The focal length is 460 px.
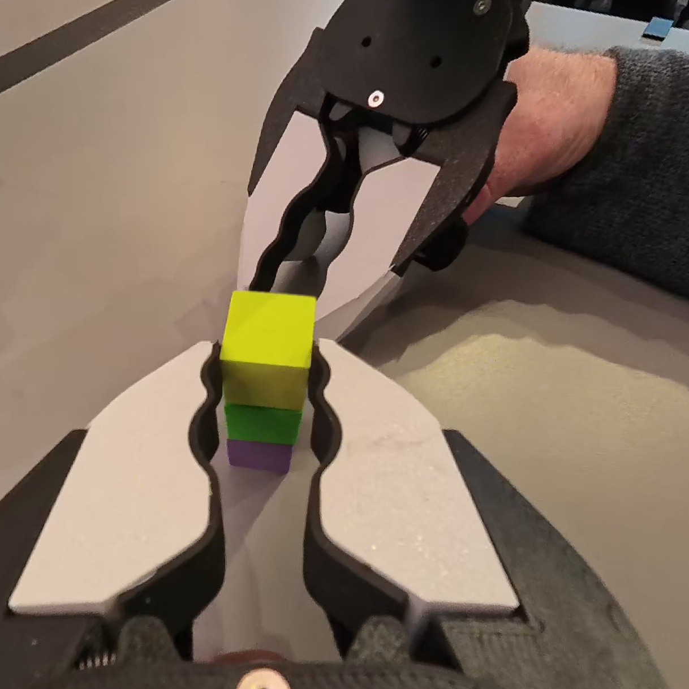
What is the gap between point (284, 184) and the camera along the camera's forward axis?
204mm

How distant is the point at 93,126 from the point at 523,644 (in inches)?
14.90

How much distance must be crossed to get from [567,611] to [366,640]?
0.092ft

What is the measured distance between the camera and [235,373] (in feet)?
0.409

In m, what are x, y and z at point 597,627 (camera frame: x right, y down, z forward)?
(0.032, 0.037, 0.063)

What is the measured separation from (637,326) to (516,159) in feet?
0.358

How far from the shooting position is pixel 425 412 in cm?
10.1

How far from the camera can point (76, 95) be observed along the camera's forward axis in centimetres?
33.6

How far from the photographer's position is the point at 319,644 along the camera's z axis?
14.5 cm

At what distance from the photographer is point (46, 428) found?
0.173 meters

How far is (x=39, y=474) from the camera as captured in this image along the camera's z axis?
2.82 inches

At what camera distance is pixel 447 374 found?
0.225 meters

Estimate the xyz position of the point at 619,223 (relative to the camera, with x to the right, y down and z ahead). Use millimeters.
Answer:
(136, -59, 270)

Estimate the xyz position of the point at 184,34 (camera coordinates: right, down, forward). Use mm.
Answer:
(-150, -278, 419)

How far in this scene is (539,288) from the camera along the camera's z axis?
271 mm
